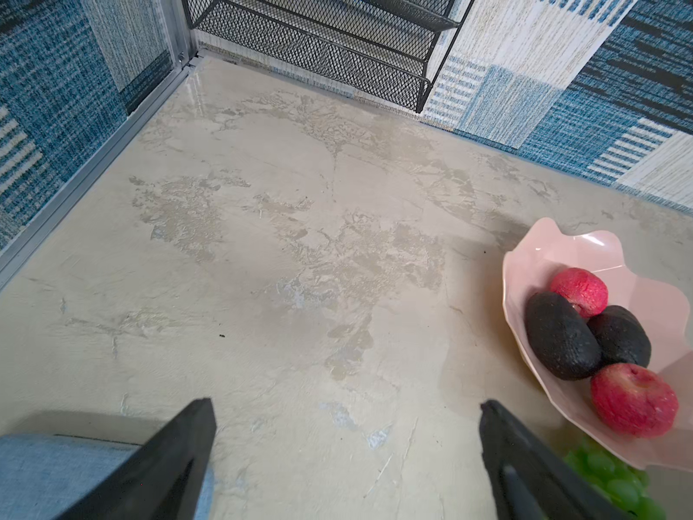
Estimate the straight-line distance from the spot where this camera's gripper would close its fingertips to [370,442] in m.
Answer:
0.203

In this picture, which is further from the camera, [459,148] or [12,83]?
[459,148]

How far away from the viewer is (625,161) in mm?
542

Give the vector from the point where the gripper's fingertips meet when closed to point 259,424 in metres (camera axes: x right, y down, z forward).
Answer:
(-0.074, 0.084, 0.160)

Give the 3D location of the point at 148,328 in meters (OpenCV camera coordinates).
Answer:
(-0.183, 0.059, 0.271)

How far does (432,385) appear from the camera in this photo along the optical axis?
0.302 m

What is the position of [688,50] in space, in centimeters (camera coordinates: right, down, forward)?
(48.1, -27.4, 40.4)

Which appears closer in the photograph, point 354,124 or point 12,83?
point 12,83

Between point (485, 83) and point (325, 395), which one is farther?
point (485, 83)

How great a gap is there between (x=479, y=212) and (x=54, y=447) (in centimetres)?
49.8

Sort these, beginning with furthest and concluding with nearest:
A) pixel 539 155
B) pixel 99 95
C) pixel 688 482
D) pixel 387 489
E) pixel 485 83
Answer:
pixel 539 155 → pixel 485 83 → pixel 99 95 → pixel 688 482 → pixel 387 489

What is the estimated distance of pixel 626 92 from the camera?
0.455 m

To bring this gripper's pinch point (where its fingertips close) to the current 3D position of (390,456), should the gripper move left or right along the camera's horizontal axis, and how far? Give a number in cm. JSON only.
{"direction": "right", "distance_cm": 4.1}

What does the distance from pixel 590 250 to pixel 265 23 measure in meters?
0.526

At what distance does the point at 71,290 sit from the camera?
0.890ft

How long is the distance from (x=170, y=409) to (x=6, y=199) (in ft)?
0.945

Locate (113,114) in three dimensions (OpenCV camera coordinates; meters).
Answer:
(-0.338, -0.197, 0.414)

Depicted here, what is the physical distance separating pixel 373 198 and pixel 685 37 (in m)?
0.475

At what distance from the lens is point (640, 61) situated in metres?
0.423

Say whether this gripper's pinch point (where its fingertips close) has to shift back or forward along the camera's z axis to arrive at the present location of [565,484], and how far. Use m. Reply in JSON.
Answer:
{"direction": "back", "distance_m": 0.031}

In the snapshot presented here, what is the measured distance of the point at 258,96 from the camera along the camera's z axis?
45.7cm

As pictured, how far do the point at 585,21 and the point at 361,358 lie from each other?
52.4cm

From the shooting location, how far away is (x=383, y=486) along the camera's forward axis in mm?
254

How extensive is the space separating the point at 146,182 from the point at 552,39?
0.587 m

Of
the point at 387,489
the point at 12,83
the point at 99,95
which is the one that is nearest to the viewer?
the point at 387,489

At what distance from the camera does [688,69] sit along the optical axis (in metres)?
0.420

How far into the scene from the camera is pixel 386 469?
0.855 ft
